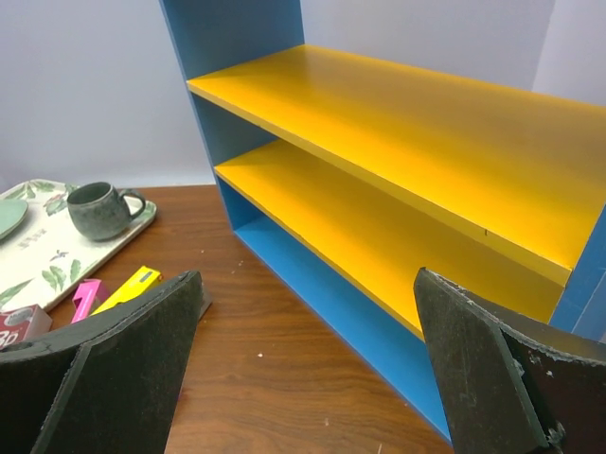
(1) Give me the width of the grey mug, please. Report lengths in millimeters.
Solution: 120mm
(2) Please compare the grey mug and the green plate and say which is nearer to the camera.
Solution: the grey mug
(3) What distance separates the grey mug seen at (99, 213) from the red carton seen at (28, 322)? Report lengths in millimeters.
Solution: 209mm
